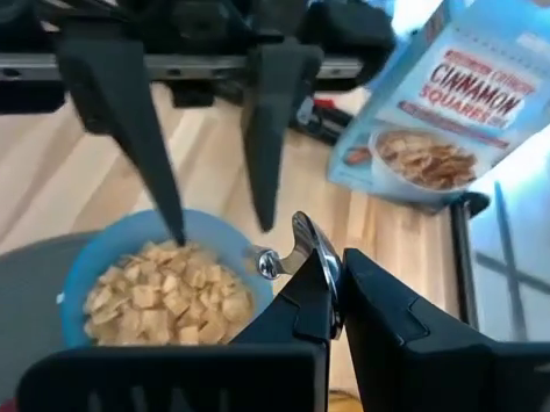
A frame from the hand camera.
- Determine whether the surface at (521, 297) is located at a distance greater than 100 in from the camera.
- no
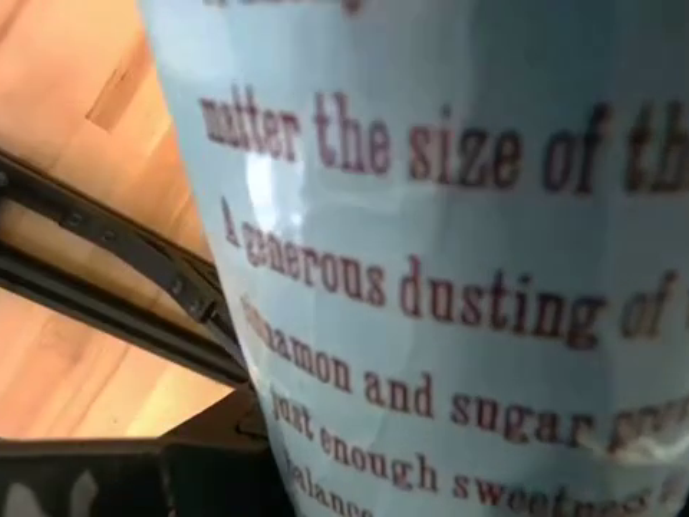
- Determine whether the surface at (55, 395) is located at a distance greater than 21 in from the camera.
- no
